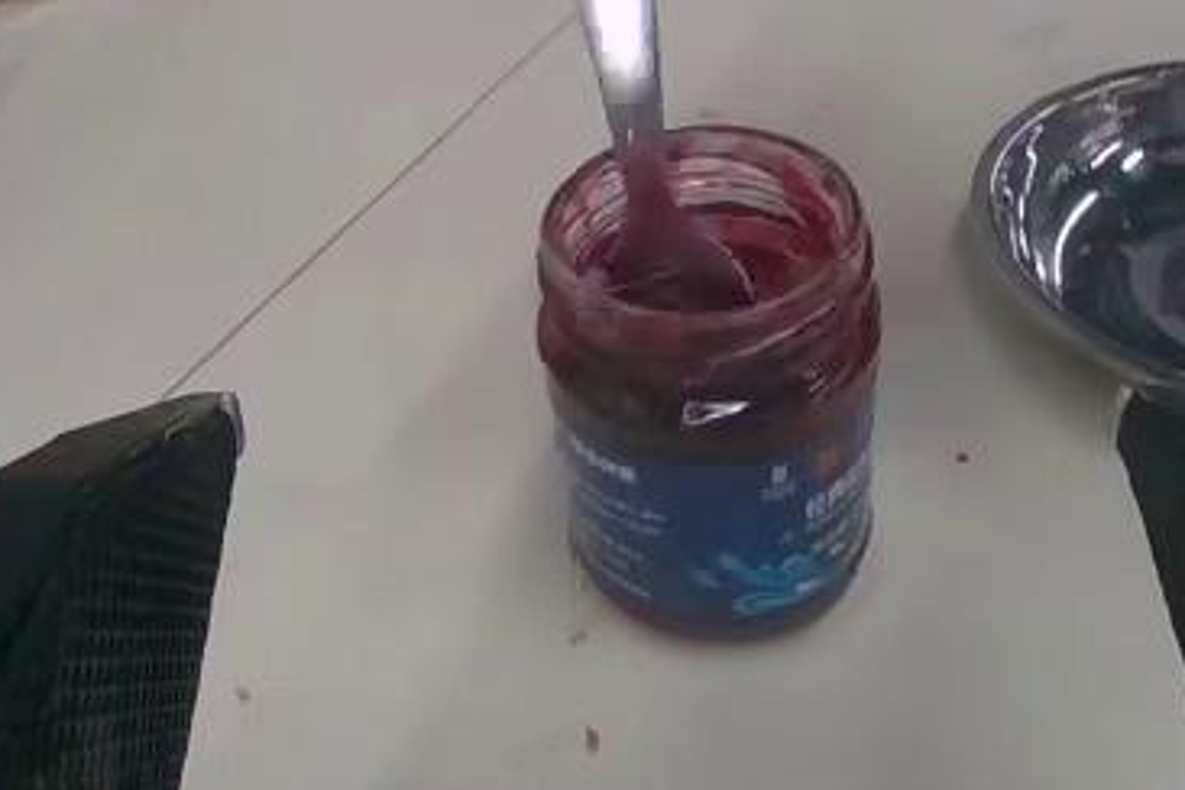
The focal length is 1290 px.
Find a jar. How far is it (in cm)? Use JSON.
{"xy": [710, 425], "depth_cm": 19.9}
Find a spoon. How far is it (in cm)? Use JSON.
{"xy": [665, 247], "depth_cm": 21.1}
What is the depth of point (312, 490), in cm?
27.8
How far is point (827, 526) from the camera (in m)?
0.222
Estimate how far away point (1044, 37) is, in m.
0.396
